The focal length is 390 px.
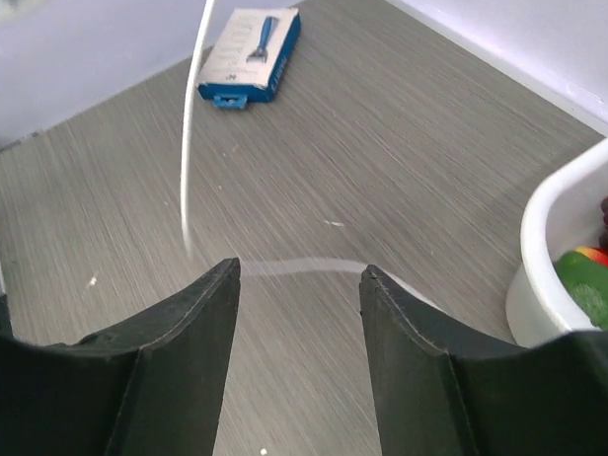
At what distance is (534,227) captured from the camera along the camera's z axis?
252 millimetres

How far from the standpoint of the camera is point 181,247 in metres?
0.462

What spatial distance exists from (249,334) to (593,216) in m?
0.343

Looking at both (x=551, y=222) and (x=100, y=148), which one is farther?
(x=100, y=148)

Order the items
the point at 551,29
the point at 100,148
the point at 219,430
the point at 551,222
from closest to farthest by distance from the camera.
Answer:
1. the point at 551,222
2. the point at 219,430
3. the point at 551,29
4. the point at 100,148

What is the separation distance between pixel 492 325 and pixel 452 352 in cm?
34.6

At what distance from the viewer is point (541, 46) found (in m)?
0.505

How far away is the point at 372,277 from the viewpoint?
12.8cm

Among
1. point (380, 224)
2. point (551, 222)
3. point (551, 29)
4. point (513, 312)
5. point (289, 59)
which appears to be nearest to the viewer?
point (551, 222)

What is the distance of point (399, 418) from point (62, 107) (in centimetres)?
77.7

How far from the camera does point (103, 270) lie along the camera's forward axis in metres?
0.462

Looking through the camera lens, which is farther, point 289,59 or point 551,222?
point 289,59

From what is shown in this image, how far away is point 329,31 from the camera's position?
0.638 meters

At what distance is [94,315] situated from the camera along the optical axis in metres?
0.434

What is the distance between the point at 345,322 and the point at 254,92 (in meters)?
0.353

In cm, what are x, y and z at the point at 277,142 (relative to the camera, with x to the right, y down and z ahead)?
(-3.6, -11.6, 52.5)

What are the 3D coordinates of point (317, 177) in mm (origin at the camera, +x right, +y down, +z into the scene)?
(17, -64, 486)

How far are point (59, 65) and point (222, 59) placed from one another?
280 mm

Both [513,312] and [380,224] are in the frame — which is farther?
[380,224]

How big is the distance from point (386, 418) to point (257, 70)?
542 mm

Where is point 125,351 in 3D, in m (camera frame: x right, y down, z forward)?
(-0.029, 0.020, 0.062)

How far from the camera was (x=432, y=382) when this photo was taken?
6.8 cm

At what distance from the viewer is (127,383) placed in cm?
5.9
